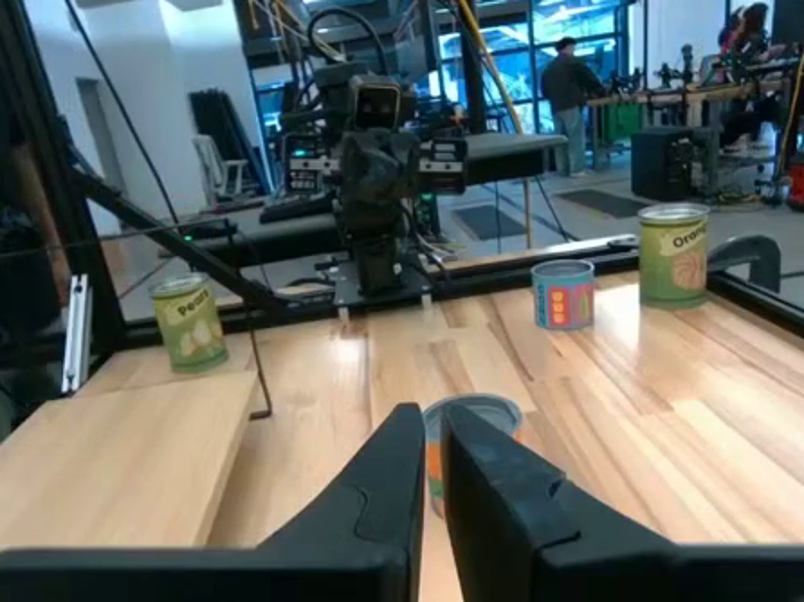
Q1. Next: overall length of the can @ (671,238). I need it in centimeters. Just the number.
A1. 10.8

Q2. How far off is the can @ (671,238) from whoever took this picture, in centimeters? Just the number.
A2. 59.7

